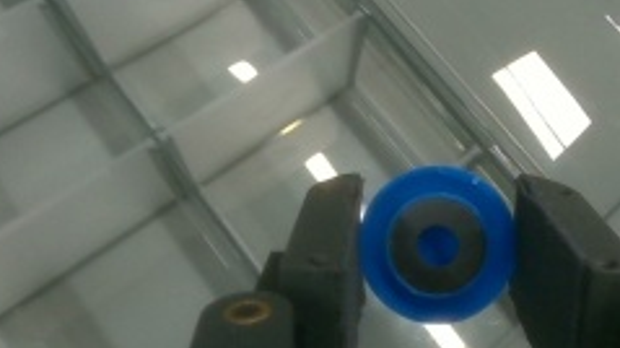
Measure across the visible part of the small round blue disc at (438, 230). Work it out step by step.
True size ≈ 2.4 cm
Edge pixels: (438, 167), (438, 320)
Size in pixels = 320 − 167 = 153 px
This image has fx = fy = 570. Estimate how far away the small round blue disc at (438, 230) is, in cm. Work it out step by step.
Depth = focal length × true size / size in pixels = 570 × 2.4 / 153 = 8.9 cm
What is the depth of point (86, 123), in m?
0.173
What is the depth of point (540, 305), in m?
0.084
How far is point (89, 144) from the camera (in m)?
0.171
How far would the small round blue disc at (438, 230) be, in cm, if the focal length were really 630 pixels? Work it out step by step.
Depth = focal length × true size / size in pixels = 630 × 2.4 / 153 = 9.9 cm
